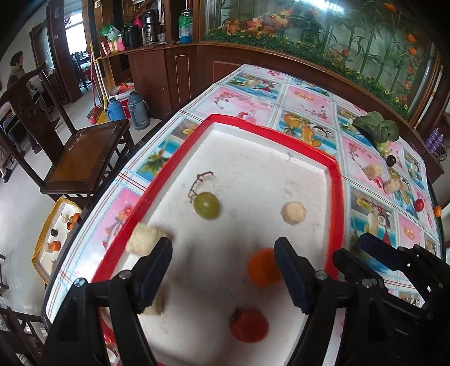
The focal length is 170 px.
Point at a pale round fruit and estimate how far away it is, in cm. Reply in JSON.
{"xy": [293, 213], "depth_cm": 17.0}
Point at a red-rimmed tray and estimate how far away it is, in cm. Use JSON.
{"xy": [335, 197], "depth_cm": 18.4}
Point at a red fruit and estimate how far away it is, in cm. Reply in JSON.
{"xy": [249, 325], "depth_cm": 10.4}
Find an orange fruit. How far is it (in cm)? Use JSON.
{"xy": [263, 267], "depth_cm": 12.7}
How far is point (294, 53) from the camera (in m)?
0.785
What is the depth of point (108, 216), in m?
0.164
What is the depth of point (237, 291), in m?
0.140
